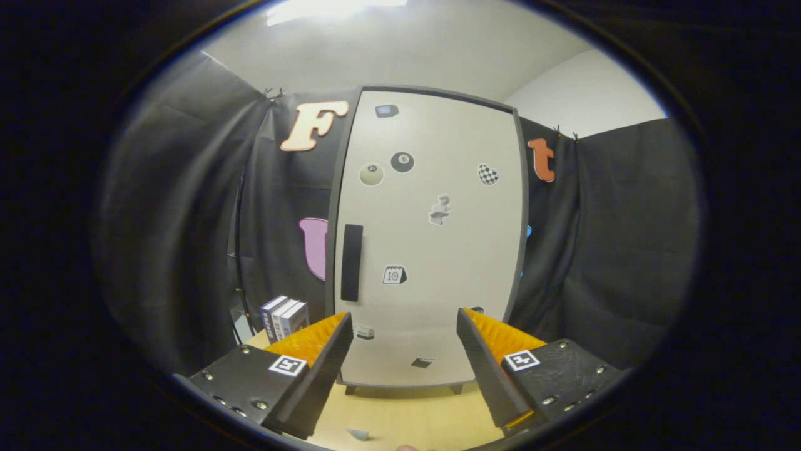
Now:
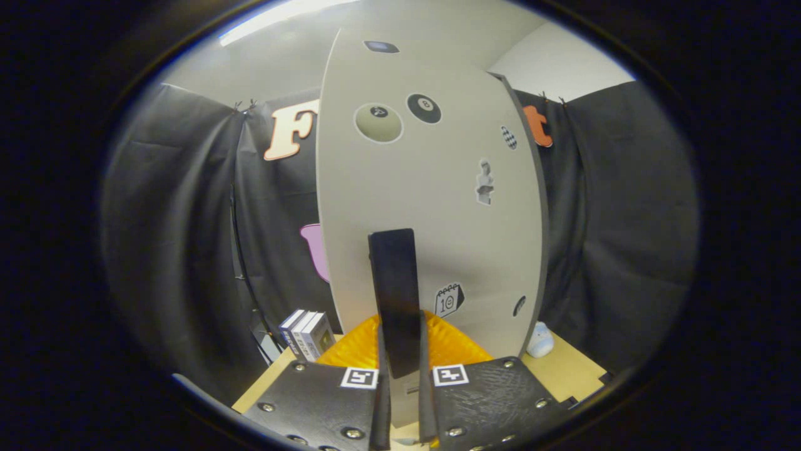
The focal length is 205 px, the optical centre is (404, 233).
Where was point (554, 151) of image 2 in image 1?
[554, 186]
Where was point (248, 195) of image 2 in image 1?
[257, 179]
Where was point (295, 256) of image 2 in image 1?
[288, 244]
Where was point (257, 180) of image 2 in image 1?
[269, 167]
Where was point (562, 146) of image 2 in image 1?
[564, 182]
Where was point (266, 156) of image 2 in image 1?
[283, 146]
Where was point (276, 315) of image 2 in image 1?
[257, 297]
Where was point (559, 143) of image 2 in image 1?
[561, 179]
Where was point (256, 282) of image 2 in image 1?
[246, 263]
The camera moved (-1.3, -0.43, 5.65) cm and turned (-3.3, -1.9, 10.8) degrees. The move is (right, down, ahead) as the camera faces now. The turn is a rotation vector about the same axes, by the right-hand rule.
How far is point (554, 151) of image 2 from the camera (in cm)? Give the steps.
Match in image 1: (554, 186)
Lens distortion: too large to triangulate
Estimated depth ≈ 79.8 cm
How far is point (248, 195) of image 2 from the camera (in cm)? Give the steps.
Match in image 1: (257, 179)
Lens distortion: too large to triangulate
Estimated depth ≈ 67.6 cm
